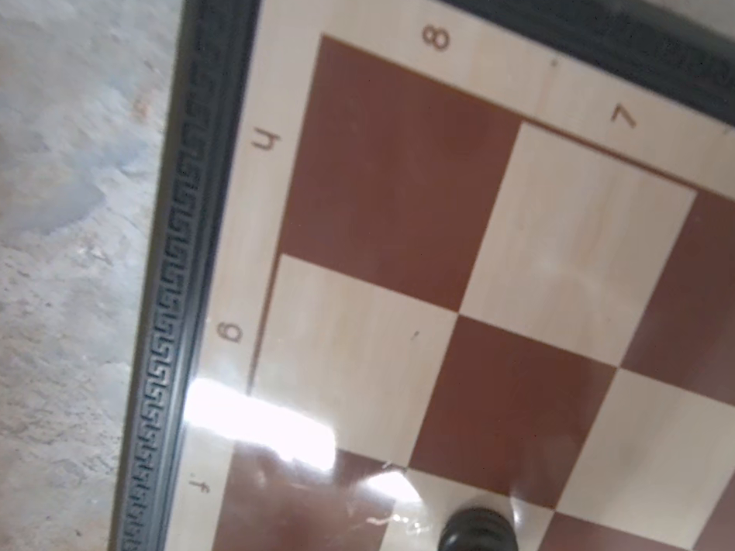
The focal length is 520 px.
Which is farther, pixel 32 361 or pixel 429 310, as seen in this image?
pixel 32 361

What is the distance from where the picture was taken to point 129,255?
0.12 m

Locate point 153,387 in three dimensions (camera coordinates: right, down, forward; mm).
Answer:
(-37, 19, 102)

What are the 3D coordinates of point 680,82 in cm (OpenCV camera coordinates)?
(4.8, -2.8, 7.5)

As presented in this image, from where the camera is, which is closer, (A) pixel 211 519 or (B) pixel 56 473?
(A) pixel 211 519

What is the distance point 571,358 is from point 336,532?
0.186 ft

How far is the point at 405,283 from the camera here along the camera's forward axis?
90 millimetres

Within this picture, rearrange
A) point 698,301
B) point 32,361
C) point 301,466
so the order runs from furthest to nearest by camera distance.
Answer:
point 32,361 > point 301,466 > point 698,301

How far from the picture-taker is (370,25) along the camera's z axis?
8.1 centimetres

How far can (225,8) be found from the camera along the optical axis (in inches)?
3.36

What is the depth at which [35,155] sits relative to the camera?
0.11 m

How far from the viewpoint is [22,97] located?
110 millimetres

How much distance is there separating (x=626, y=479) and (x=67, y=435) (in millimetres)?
119

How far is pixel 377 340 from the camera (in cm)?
9.4

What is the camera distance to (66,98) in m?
0.11

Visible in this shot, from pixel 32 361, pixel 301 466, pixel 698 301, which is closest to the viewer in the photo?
pixel 698 301

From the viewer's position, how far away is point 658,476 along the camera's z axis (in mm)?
91

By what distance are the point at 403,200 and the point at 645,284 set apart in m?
0.04

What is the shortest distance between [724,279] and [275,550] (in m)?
0.10

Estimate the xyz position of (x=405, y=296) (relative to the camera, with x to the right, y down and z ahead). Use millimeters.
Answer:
(7, 4, 91)

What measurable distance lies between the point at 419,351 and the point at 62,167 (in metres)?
0.07

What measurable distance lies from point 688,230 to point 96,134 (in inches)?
4.18
